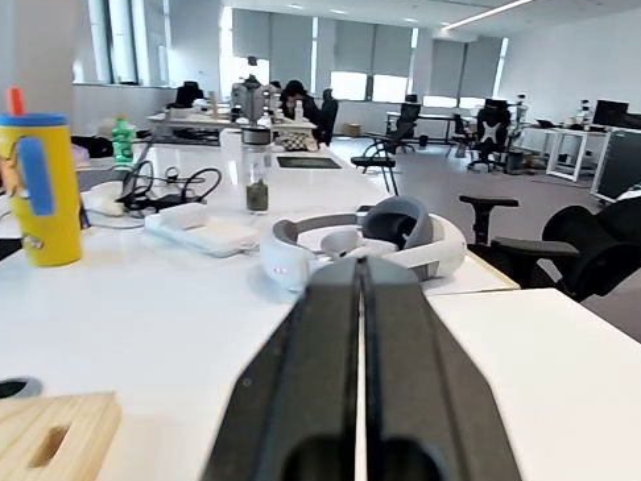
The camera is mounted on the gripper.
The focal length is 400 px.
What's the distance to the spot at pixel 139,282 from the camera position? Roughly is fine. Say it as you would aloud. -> five hundred seventy-two millimetres
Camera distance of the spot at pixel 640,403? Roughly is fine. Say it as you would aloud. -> three hundred thirty-five millimetres
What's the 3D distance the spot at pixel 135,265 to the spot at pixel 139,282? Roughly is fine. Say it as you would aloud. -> sixty-seven millimetres
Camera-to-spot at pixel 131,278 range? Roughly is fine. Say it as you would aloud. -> five hundred eighty-one millimetres
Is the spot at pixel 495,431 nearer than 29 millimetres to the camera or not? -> no
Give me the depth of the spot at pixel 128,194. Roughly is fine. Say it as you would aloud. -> nine hundred twenty-five millimetres
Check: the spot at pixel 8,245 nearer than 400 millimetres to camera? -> no
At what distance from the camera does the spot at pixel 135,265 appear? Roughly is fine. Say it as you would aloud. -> six hundred twenty-nine millimetres
